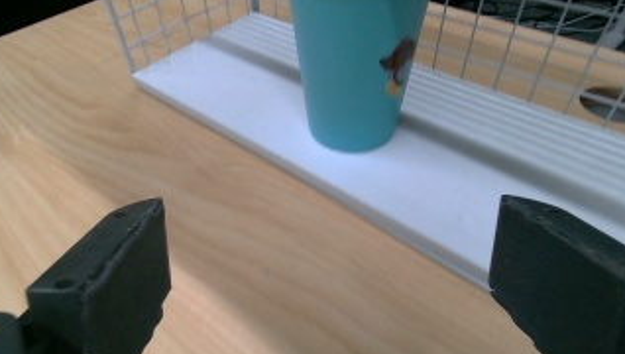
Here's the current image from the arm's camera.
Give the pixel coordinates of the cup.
x=358, y=50

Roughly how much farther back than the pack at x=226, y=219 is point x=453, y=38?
I can't find the pack in this picture.

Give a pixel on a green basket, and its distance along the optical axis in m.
I can't tell, because I don't see any green basket.

